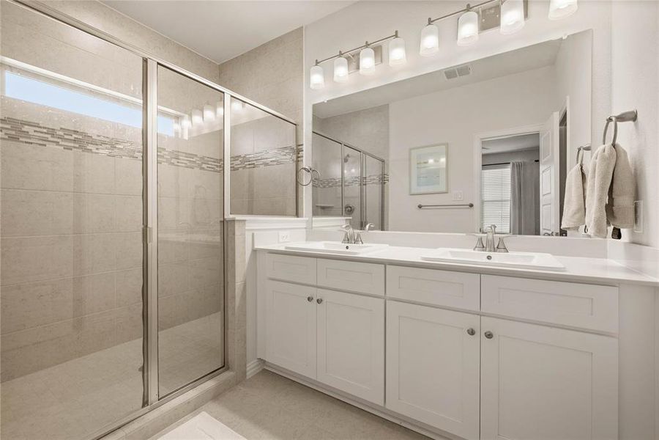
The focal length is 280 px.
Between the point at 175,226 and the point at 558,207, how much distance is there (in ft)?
7.15

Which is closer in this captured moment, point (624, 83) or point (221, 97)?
point (624, 83)

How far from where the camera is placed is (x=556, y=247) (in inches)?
61.3

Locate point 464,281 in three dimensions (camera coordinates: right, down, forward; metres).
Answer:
(0.61, 0.27, 1.27)

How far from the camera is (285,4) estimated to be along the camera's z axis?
7.45 ft

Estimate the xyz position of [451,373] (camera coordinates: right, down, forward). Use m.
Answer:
(0.56, 0.70, 1.30)

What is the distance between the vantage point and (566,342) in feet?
3.53

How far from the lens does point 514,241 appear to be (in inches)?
65.1

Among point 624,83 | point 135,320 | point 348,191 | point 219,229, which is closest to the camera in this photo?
point 624,83

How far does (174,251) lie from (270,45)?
218 centimetres

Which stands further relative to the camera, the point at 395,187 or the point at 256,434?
the point at 395,187

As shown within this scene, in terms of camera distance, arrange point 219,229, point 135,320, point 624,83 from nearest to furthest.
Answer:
1. point 624,83
2. point 135,320
3. point 219,229

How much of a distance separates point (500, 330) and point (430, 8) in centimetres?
204

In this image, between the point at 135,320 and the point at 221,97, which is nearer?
the point at 135,320

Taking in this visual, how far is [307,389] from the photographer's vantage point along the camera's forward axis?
181cm

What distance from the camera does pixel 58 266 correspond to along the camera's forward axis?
4.92 ft

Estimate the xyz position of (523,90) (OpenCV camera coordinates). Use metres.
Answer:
(1.12, -0.75, 1.64)

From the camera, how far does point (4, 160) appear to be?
4.42 ft

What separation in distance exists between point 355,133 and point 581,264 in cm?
161

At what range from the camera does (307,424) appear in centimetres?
152

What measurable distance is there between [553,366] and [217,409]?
1.71 meters

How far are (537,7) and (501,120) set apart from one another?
0.63 metres

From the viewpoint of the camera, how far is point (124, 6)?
224 cm
